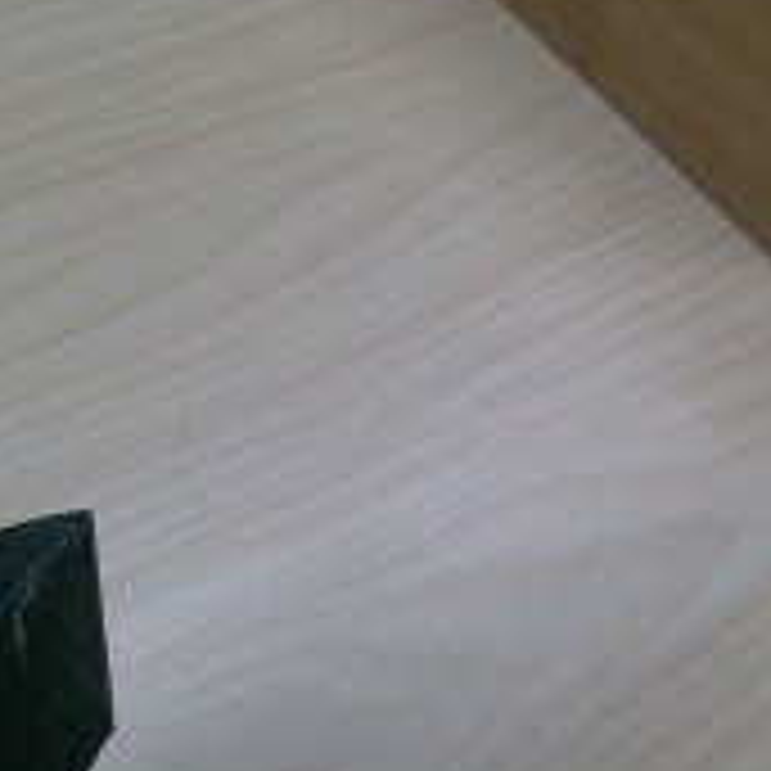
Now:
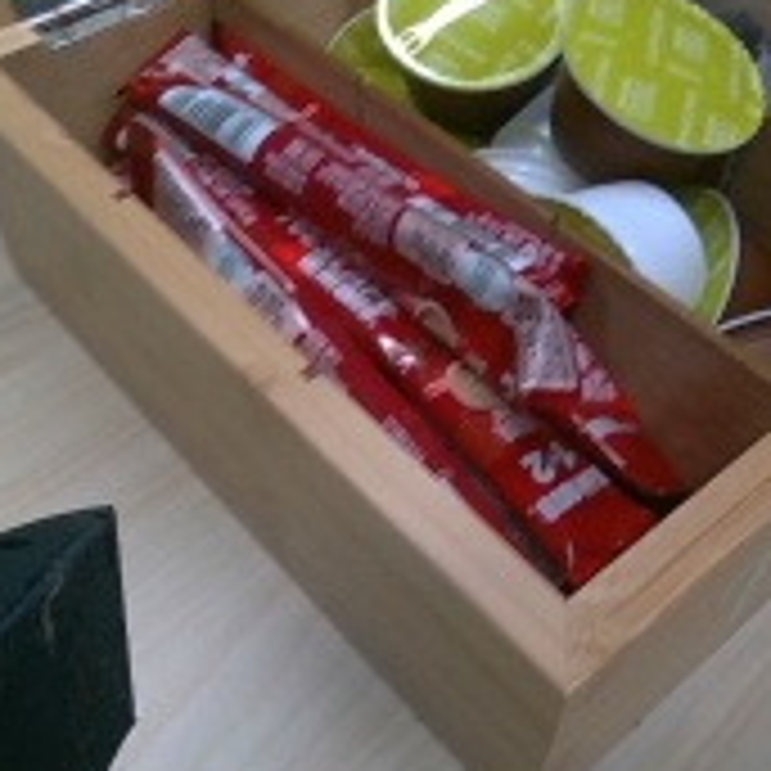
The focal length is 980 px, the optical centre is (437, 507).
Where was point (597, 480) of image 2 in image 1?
out of view
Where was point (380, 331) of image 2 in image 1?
out of view
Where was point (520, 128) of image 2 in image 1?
out of view
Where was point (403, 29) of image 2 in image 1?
out of view
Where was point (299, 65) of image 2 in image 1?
out of view
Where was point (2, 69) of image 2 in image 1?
out of view
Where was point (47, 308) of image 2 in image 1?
out of view
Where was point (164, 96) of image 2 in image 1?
out of view
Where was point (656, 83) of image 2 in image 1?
out of view
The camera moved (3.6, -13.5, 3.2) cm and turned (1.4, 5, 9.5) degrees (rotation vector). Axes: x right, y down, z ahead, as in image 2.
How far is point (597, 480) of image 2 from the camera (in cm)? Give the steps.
Same point in image 1: out of view, so can't triangulate
Depth by eye ≈ 20.0 cm
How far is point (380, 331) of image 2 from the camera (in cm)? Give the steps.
Same point in image 1: out of view, so can't triangulate
Depth by eye ≈ 20.7 cm
